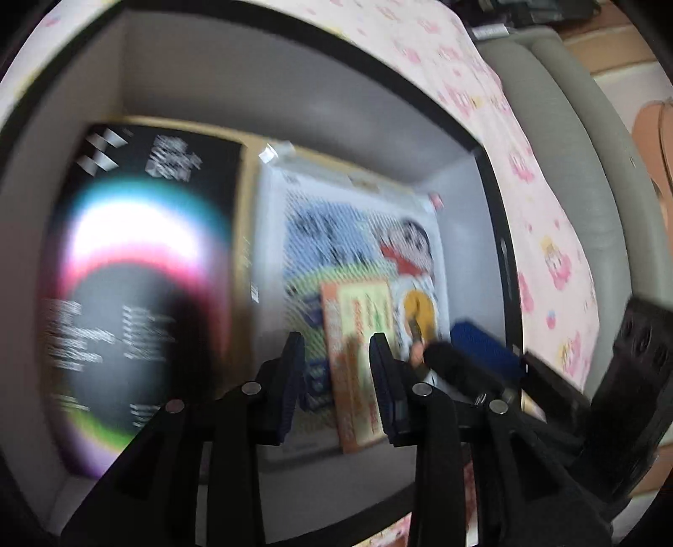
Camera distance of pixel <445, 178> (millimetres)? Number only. 239
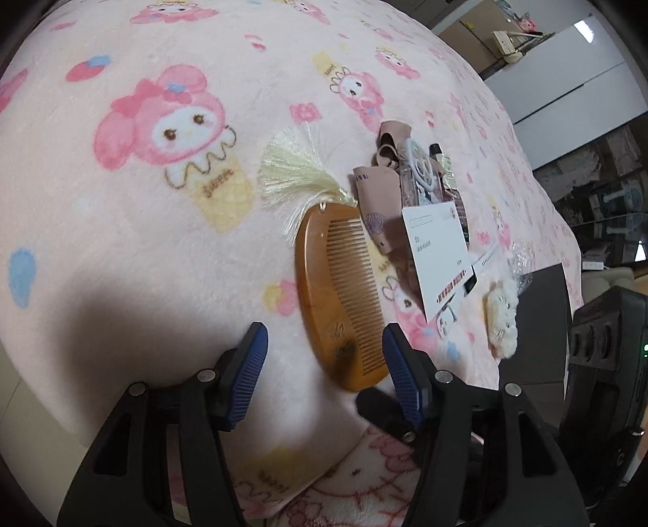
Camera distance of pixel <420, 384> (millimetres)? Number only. 73
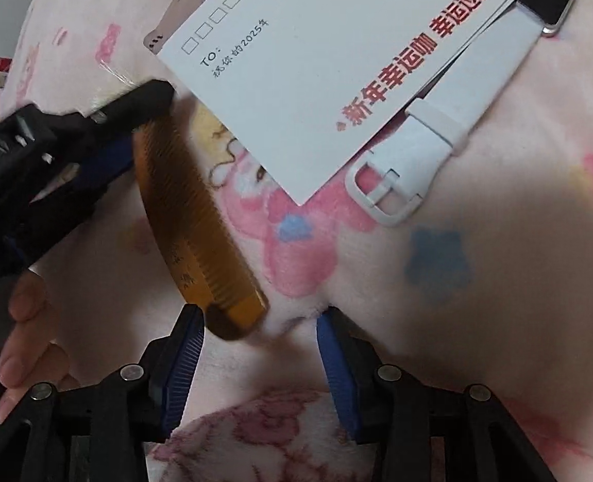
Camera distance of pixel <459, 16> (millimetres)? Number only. 66
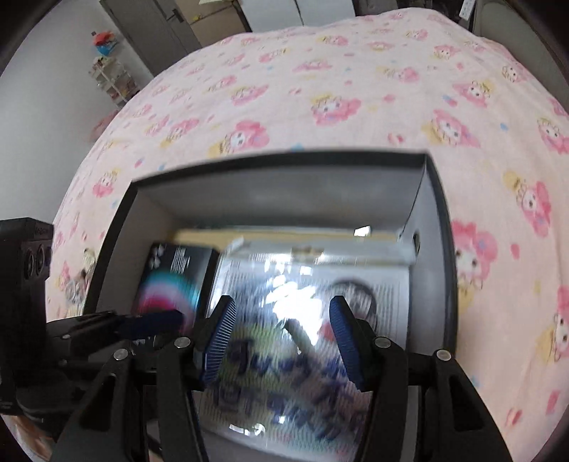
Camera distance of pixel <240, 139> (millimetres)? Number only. 315
